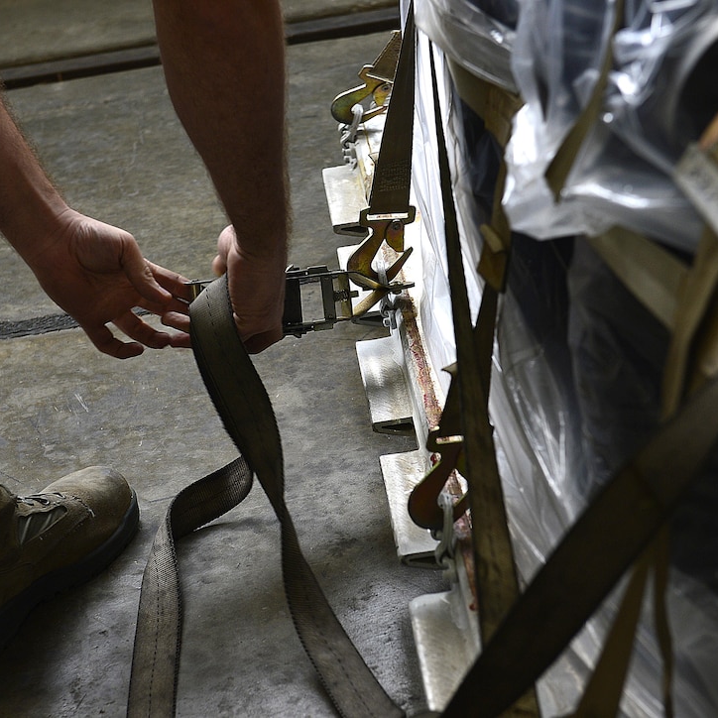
<question>Would you mind estimating how wide the ratchet buckle is?</question>
<answer>7 cm</answer>
<question>Tell me the distance between the tan combat boot at pixel (x=9, y=570) and the boot sole at pixel (x=5, y=619).</question>
<answer>5 cm</answer>
<question>Depth to the boot sole, please.</question>
<answer>149 cm</answer>
<question>From the camera, how far is the tan combat boot?</question>
<answer>149 cm</answer>
<question>How big is the ratchet buckle along its longest side?</question>
<answer>24 cm</answer>
